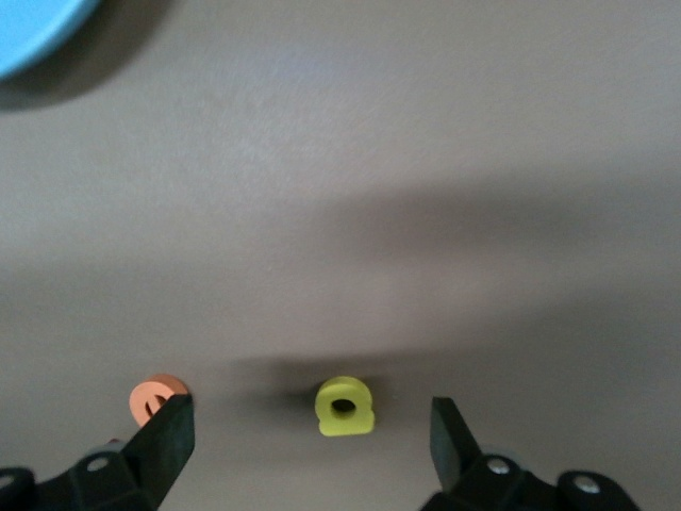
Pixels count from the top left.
Using the camera on the wrist, should the hand be nudged up or down to point right at the blue plate @ [32, 28]? Format: JSON

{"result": "up"}

Find the depth of the blue plate @ [32, 28]. Measure in cm. Roughly is fine. Format: JSON

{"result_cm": 15}

Side offset from my fingertips to the blue plate @ [32, 28]? Measure in cm. Roughly is fine. Format: JSON Positive means right.

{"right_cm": -11}

